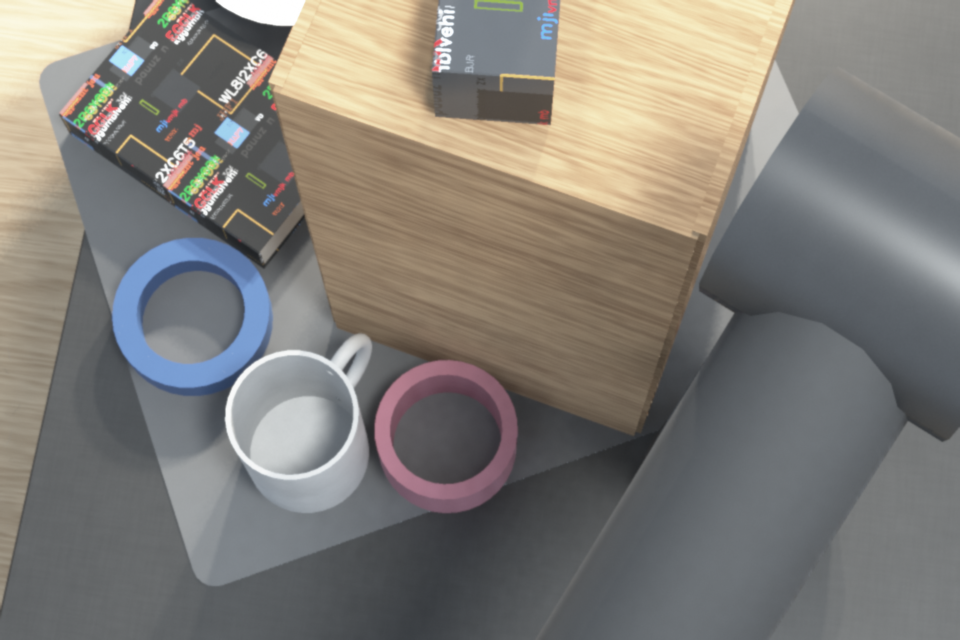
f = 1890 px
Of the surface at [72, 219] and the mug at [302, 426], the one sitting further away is the surface at [72, 219].
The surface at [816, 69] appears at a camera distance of five feet.
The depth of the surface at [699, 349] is four feet.
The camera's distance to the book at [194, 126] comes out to four feet.
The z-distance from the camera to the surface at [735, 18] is three feet.
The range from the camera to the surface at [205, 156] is four feet.
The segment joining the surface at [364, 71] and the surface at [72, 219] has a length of four feet.
